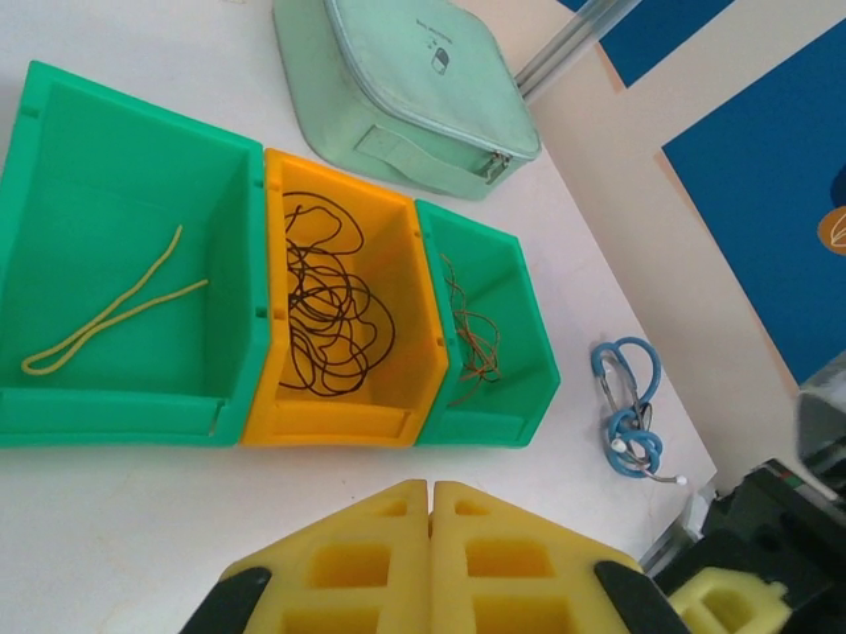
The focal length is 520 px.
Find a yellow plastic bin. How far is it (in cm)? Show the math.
Position in the image: (384, 412)
Edges: (341, 443), (363, 181)
Size in the image = sqrt((363 - 341)^2 + (443 - 181)^2) = 263 px
Real size ≈ 18.2 cm
Depth = focal length * real size / size in the image = 520 * 18.2 / 263 = 36.0 cm
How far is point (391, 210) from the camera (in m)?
0.39
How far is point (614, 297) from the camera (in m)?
0.73
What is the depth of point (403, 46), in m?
0.48
